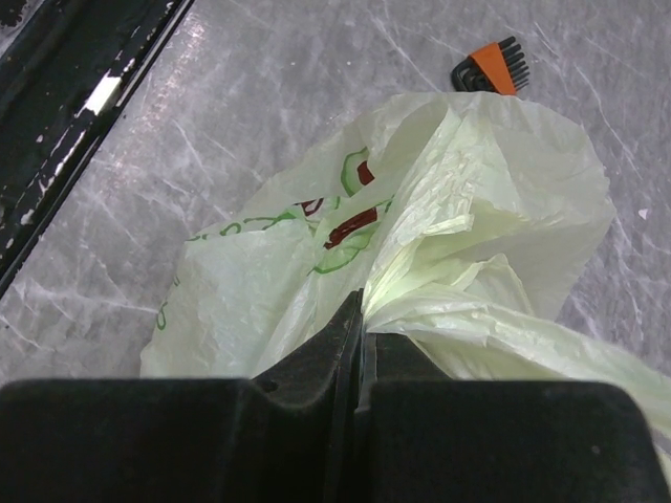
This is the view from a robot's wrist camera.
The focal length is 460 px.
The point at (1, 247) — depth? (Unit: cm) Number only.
30

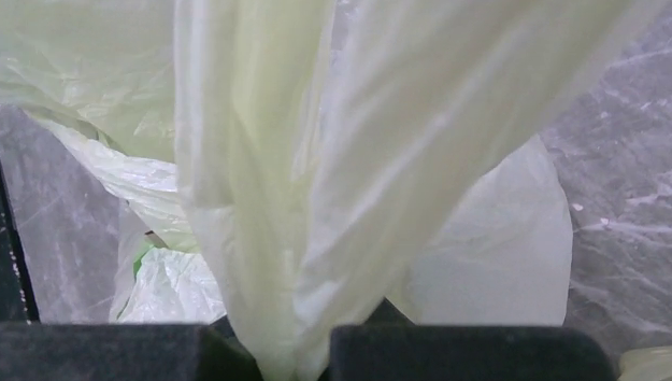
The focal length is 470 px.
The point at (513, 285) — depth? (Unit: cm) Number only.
23

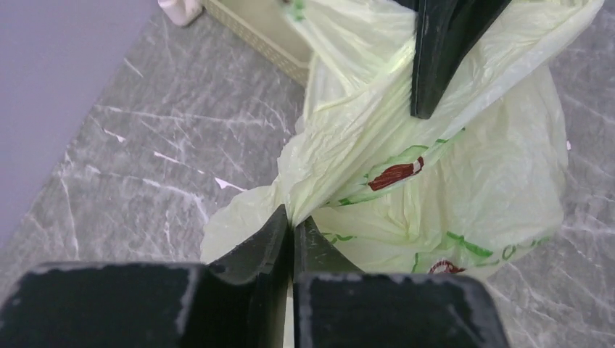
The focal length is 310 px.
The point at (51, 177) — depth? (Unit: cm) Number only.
48

